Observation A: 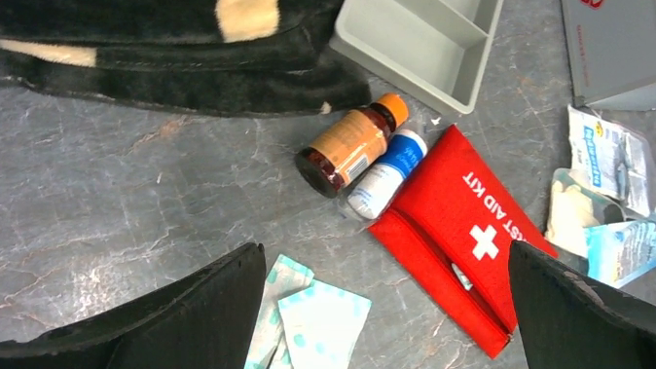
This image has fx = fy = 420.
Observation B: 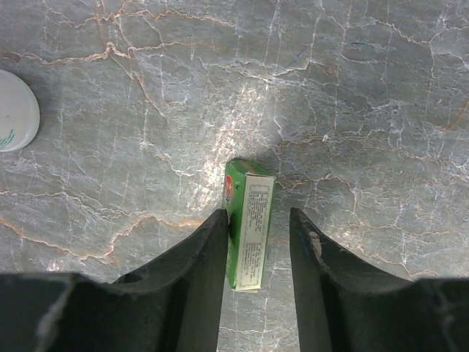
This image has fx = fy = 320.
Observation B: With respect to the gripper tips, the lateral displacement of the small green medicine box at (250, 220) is 0.3 cm left.
